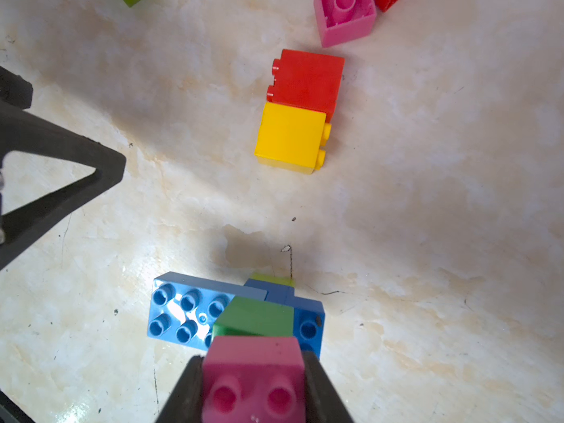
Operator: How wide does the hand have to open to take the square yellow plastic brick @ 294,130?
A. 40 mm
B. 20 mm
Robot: A
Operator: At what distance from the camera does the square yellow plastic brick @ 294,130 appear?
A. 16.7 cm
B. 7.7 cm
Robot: A
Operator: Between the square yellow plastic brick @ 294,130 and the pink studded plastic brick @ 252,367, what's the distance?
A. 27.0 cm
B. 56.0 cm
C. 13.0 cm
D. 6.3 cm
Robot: C
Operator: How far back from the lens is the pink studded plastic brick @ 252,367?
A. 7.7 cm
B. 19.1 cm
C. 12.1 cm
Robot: A
